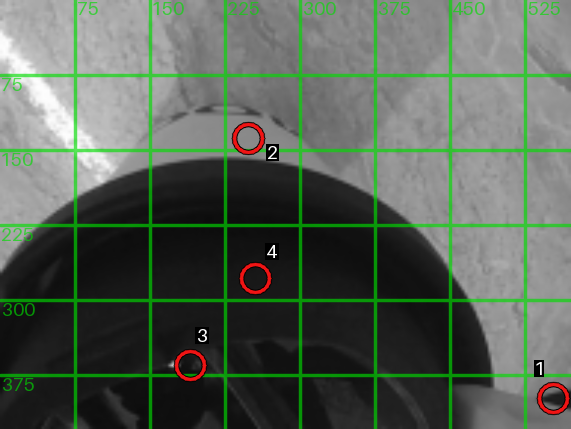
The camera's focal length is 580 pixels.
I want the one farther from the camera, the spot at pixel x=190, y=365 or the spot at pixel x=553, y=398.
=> The spot at pixel x=553, y=398
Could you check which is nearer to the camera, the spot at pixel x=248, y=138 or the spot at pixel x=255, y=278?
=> The spot at pixel x=255, y=278
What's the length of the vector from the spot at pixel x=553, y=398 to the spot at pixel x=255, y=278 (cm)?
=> 21.8 cm
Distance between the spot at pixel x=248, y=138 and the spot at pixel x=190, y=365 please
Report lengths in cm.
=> 5.8 cm
